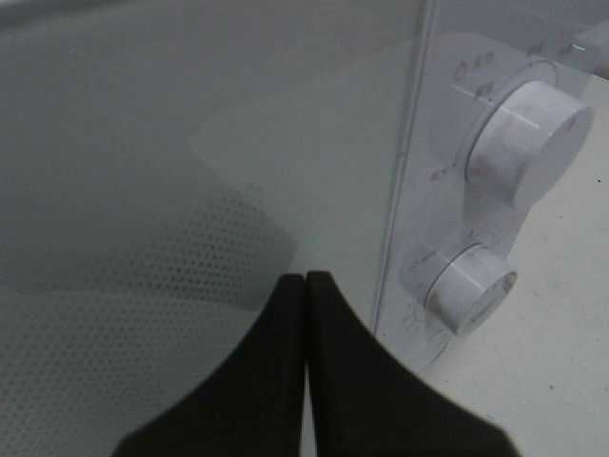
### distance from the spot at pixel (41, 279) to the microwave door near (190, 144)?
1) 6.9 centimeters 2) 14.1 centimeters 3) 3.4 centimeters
3

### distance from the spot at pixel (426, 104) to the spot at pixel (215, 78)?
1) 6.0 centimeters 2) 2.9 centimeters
1

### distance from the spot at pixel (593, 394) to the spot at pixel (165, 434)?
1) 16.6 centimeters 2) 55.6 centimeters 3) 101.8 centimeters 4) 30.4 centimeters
4

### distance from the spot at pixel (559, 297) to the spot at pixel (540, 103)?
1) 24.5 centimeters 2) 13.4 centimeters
1

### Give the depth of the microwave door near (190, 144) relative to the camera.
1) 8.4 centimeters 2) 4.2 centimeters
1

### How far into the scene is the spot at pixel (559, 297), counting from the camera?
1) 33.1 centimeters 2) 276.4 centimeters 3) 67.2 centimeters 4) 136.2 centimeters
1

